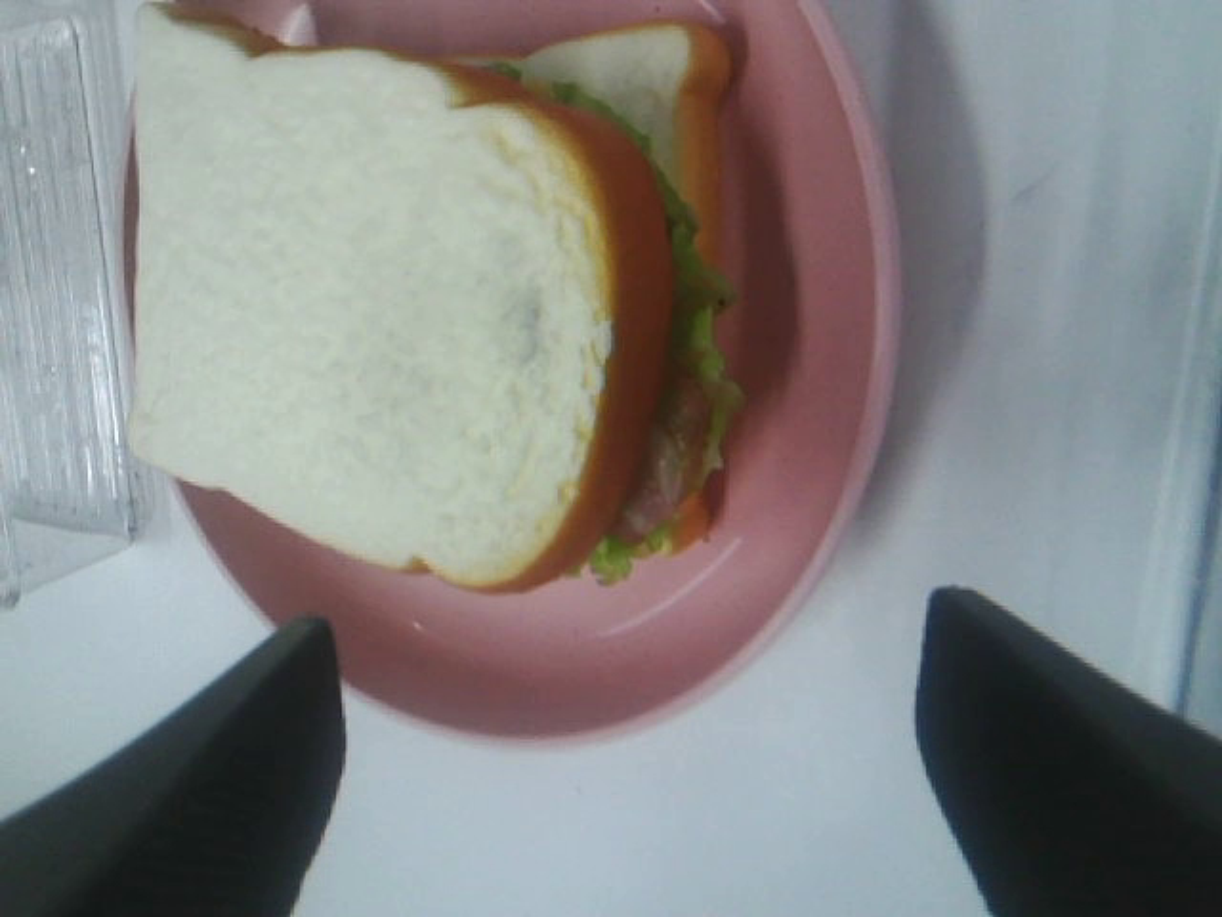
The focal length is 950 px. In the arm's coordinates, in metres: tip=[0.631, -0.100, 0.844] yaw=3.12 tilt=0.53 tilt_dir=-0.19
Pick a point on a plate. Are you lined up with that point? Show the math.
Plate: pixel (802, 384)
Going straight down, the gripper lands at: (807, 485)
Error right in the picture ≈ -0.006 m
Error up in the picture ≈ 0.017 m
Picture right, in the arm's axes = (cos(yaw), sin(yaw)) = (cos(3.12), sin(3.12)) = (-1.000, 0.022)
Picture up, in the arm's axes = (-sin(yaw), cos(yaw)) = (-0.022, -1.000)
Move = error right × picture right + error up × picture up = -0.006 × (-1.000, 0.022) + 0.017 × (-0.022, -1.000) = (0.006, -0.017) m
New position = tip + move = (0.631, -0.100) + (0.006, -0.017) = (0.637, -0.117) m
Distance to move = √(0.006² + (-0.017)²) = 0.018 m
Lined up (within 0.02 m)? 0.018 < 0.02, so yes
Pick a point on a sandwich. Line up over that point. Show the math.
Sandwich: pixel (363, 306)
Going straight down, the gripper lands at: (807, 485)
Error right in the picture ≈ -0.081 m
Error up in the picture ≈ 0.033 m
Picture right, in the arm's axes = (cos(yaw), sin(yaw)) = (cos(3.12), sin(3.12)) = (-1.000, 0.022)
Picture up, in the arm's axes = (-sin(yaw), cos(yaw)) = (-0.022, -1.000)
Move = error right × picture right + error up × picture up = -0.081 × (-1.000, 0.022) + 0.033 × (-0.022, -1.000) = (0.080, -0.035) m
New position = tip + move = (0.631, -0.100) + (0.080, -0.035) = (0.711, -0.135) m
Distance to move = √(0.080² + (-0.035)²) = 0.087 m
Already lined up (within 0.02 m)? 0.087 ≥ 0.02, so no
